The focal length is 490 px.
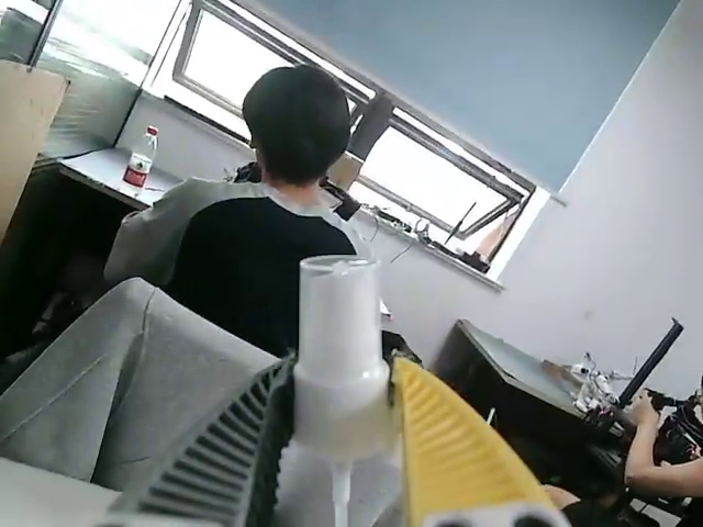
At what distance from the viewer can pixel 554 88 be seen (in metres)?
2.04

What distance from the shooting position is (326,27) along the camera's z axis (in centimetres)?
191.1

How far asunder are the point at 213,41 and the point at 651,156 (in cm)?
194.8

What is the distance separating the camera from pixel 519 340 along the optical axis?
97.01 inches

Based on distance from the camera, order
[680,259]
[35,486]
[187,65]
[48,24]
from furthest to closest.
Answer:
[680,259] → [187,65] → [48,24] → [35,486]

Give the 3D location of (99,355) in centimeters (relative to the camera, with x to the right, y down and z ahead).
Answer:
(-26.2, 9.2, 51.4)

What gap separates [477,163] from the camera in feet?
7.19

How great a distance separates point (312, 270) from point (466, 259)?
89.54 inches

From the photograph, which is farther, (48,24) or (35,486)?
(48,24)

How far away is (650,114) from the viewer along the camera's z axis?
86.05 inches

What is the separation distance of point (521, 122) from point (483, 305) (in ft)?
2.81

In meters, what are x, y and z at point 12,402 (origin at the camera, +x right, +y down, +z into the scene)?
(-0.366, 0.146, 0.532)

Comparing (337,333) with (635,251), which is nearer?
(337,333)

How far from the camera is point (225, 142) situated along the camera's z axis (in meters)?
1.99

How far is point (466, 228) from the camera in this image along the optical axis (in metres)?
2.28

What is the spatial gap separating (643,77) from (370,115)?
1199 millimetres

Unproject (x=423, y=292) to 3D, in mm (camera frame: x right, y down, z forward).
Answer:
(335, 125, 2350)

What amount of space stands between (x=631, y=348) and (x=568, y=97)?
1307 mm

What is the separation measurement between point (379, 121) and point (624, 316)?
1.55m

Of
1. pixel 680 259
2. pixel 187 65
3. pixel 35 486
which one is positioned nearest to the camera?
pixel 35 486

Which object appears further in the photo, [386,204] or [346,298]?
[386,204]

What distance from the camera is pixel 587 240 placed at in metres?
2.33

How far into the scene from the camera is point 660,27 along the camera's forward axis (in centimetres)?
202.1
